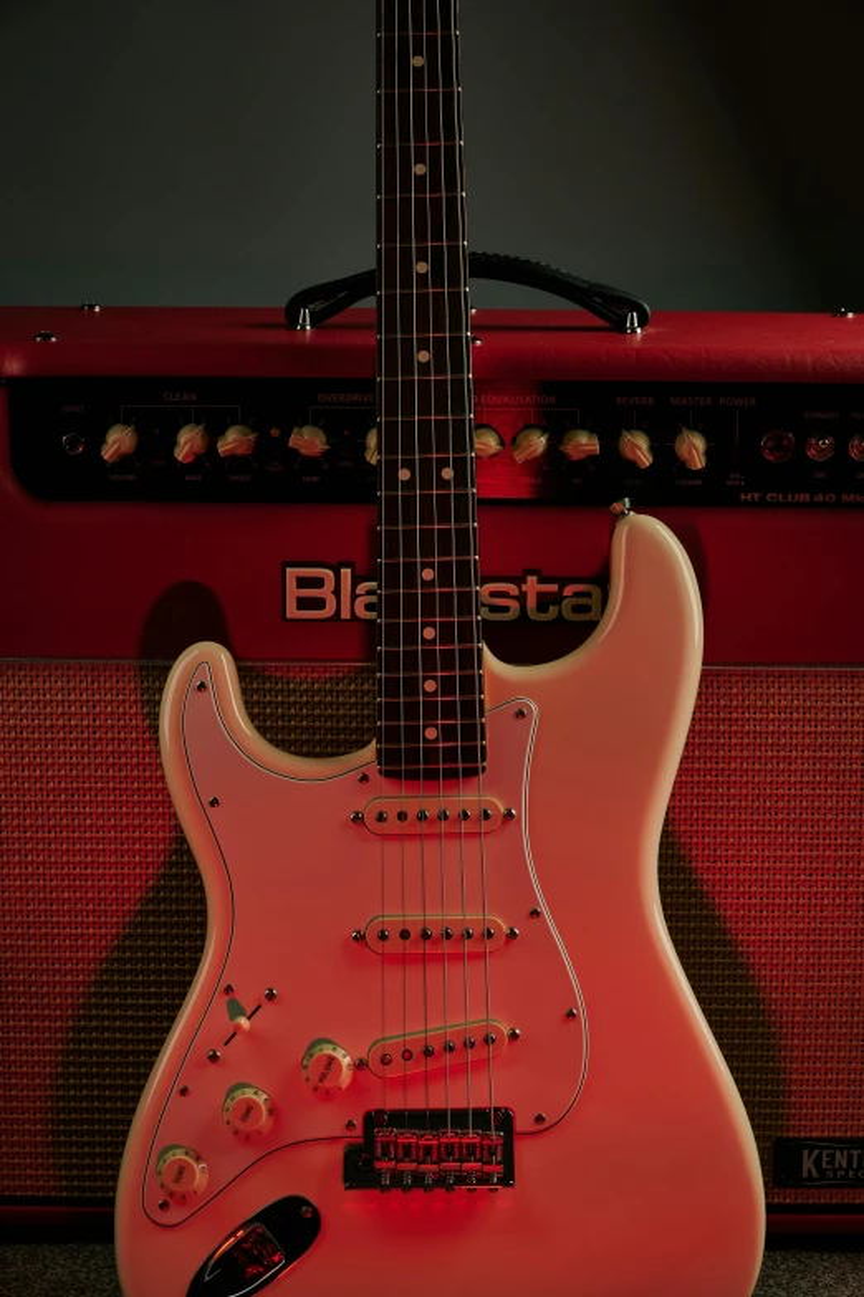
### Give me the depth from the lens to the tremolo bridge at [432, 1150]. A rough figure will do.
97 centimetres

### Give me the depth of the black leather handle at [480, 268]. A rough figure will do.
107 centimetres

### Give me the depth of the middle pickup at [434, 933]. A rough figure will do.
99 centimetres

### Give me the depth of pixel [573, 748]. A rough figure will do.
99 centimetres

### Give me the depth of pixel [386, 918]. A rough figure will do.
98 centimetres

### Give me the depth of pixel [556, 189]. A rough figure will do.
141 centimetres

